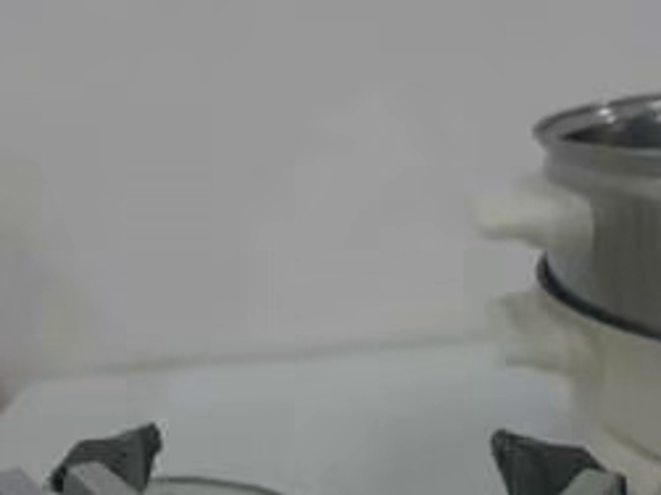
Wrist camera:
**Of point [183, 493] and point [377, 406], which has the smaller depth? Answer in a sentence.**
Pretty sure it's point [183, 493].

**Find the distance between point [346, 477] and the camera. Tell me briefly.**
21.5 inches or so.

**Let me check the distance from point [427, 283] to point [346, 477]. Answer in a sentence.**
I'd say 10.0 inches.

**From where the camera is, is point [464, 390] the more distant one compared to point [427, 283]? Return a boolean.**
False

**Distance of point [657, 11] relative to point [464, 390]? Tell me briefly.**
Approximately 13.5 inches.

